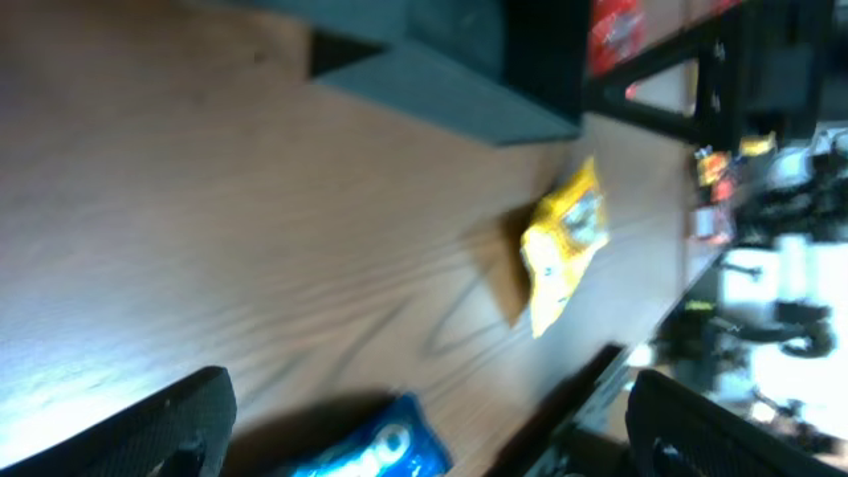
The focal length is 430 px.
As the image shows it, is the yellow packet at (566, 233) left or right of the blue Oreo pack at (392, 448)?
right
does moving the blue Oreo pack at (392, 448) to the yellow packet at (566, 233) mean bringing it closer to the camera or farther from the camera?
farther
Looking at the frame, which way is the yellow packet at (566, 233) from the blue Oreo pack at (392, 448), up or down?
up
